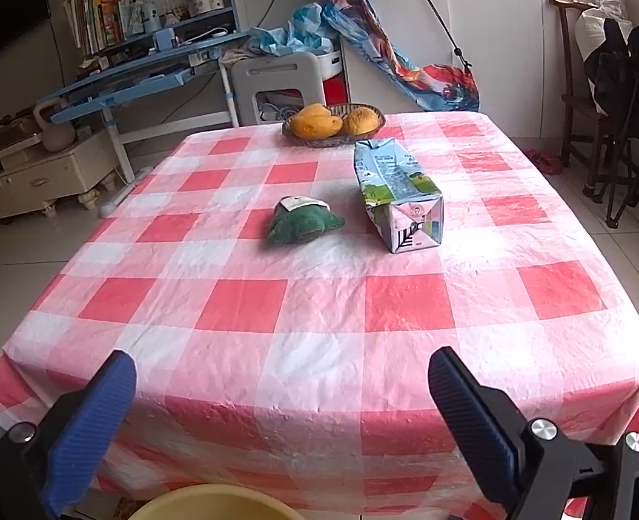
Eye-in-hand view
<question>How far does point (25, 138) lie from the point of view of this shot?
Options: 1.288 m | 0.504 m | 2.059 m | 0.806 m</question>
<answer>1.288 m</answer>
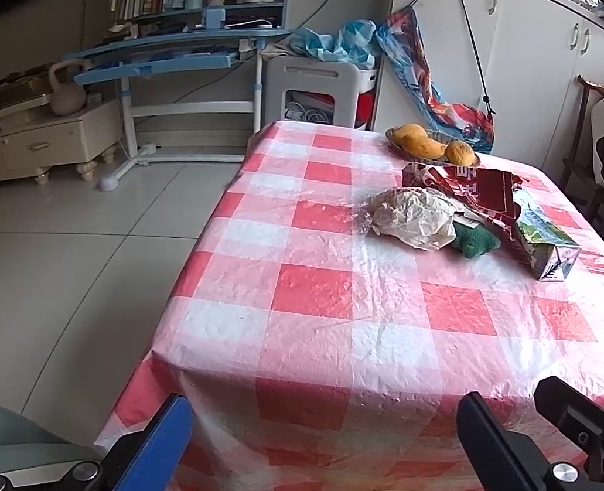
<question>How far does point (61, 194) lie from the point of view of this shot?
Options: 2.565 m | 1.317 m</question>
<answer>1.317 m</answer>
